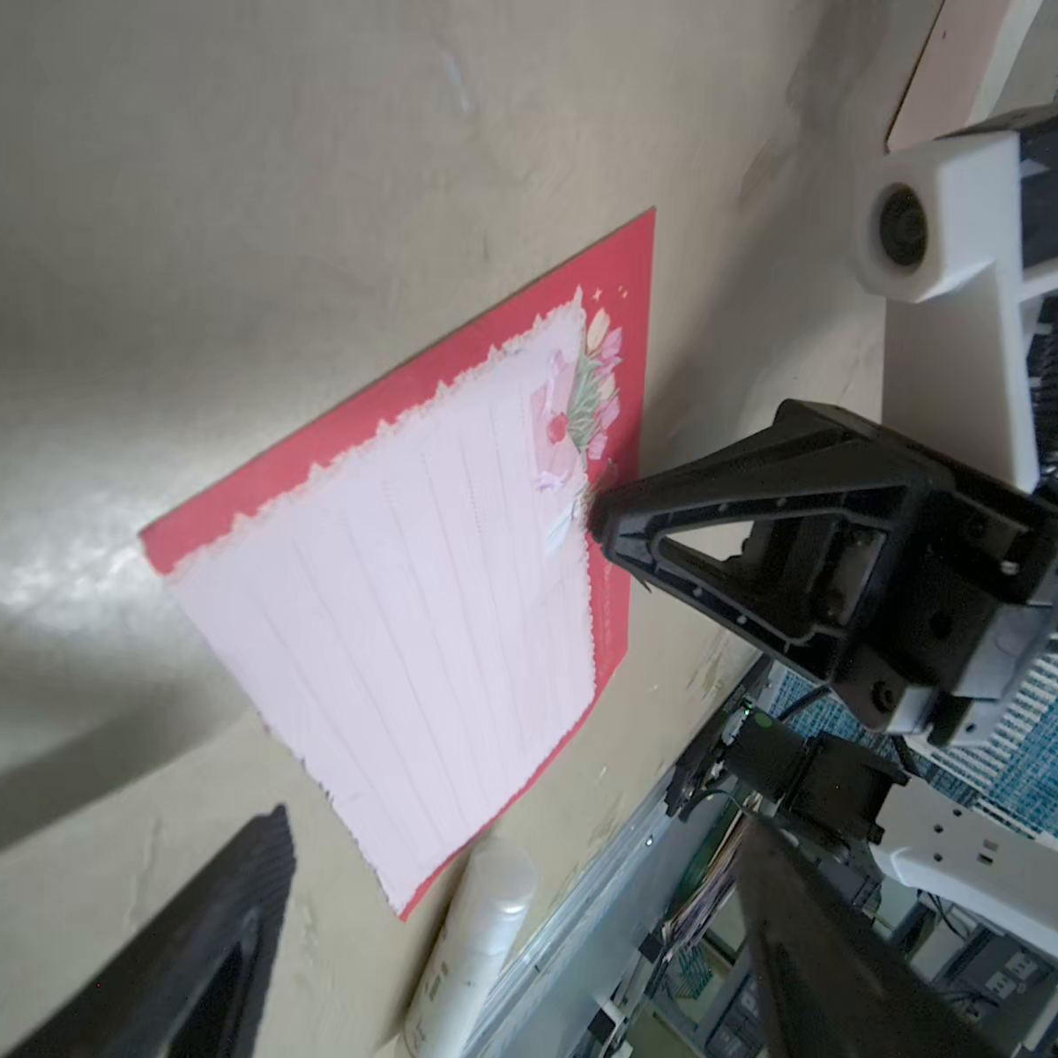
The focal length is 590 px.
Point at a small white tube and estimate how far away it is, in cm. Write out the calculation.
Position in the image: (476, 934)
Endpoints: (436, 938), (503, 965)
Size in the image = √((503 − 436)² + (965 − 938)²) = 72 px
Actual size ≈ 2.7 cm
Depth = focal length × actual size / size in the image = 590 × 2.7 / 72 = 22.1 cm
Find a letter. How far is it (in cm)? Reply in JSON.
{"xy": [432, 597], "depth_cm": 13.3}
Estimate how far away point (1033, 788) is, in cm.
67.9
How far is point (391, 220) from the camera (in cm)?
8.8
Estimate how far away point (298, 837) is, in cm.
13.3
